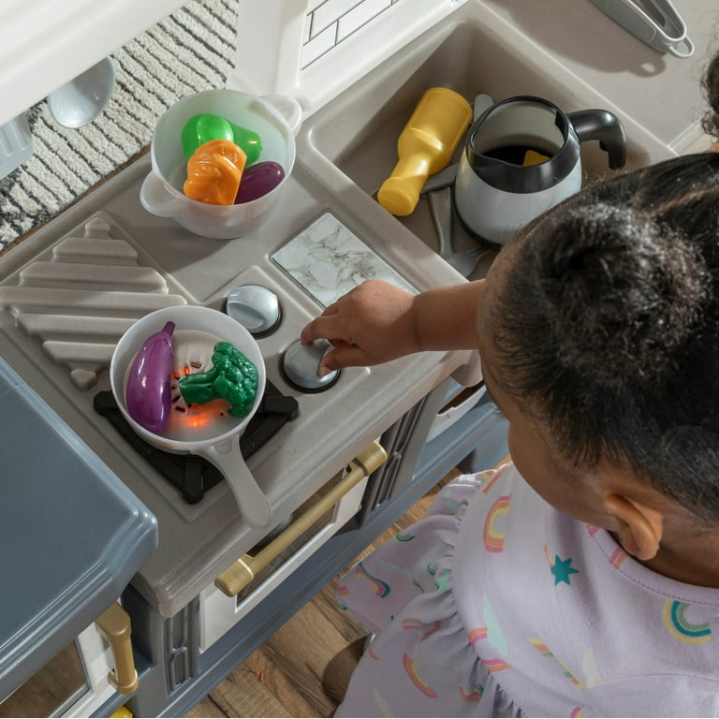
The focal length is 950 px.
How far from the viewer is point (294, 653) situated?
1.38 m

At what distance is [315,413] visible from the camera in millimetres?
808

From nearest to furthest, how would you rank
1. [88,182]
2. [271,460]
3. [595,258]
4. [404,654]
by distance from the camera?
[595,258] < [271,460] < [404,654] < [88,182]

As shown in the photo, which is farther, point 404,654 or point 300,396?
point 404,654

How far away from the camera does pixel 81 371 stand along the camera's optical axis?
0.77 meters

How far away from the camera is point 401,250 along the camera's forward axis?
0.90m

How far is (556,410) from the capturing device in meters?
0.51

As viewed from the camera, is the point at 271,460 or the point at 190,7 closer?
the point at 271,460

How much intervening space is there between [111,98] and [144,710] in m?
0.97

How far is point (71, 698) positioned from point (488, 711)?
1.26ft

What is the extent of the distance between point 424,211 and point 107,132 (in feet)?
2.45

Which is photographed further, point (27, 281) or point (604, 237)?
point (27, 281)

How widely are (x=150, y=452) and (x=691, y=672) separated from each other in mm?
440

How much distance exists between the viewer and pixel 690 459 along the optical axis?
18.6 inches

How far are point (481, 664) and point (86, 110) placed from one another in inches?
25.3

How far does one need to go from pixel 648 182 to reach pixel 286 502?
417mm

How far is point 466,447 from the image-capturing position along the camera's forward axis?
1352 millimetres

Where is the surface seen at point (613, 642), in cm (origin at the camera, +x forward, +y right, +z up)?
(73, 20, -22)

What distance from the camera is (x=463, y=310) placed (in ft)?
2.59

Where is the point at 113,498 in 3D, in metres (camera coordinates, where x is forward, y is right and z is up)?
(0.52, -0.14, -0.08)

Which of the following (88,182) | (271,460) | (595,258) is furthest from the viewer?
(88,182)

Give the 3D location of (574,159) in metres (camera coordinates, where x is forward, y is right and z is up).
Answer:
(0.92, 0.21, 0.19)

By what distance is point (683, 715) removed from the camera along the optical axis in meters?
0.69
